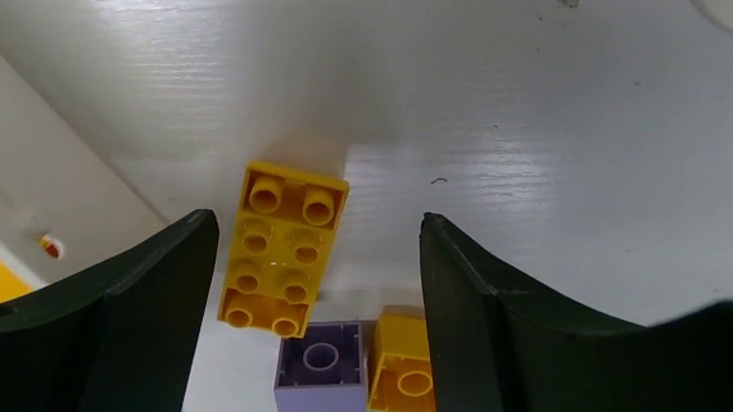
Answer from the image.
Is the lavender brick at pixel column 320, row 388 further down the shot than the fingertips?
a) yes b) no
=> a
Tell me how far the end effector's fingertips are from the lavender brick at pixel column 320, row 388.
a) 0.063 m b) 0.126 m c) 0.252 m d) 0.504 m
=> a
